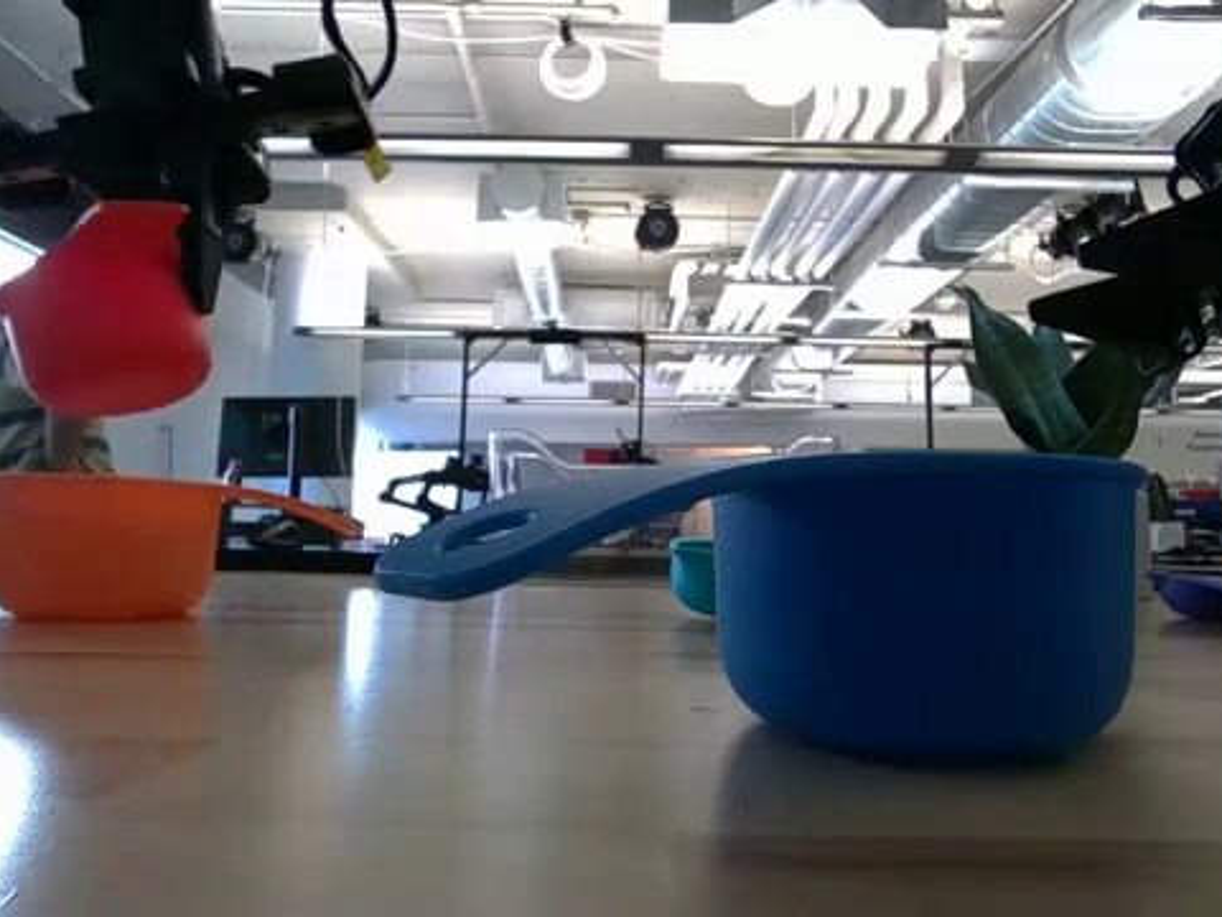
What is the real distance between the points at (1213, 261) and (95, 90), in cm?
48.1
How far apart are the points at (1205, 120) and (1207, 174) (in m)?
0.03
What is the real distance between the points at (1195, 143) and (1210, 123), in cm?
1.5
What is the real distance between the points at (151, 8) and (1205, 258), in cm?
46.5
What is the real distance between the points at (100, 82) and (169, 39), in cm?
3.5
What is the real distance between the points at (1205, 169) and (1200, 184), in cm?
0.9
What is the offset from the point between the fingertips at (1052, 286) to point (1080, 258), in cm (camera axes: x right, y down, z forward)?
-0.4, -0.6, -3.2
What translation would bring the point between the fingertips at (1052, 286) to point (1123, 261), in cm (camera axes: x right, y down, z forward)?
1.1, -0.3, -3.9
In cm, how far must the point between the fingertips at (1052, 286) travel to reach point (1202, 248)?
6.2
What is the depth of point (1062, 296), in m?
0.43
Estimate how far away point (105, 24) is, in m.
0.36
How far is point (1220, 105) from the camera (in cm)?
39.0
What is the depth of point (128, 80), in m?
0.35
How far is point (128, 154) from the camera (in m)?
0.36
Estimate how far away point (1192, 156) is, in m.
0.42
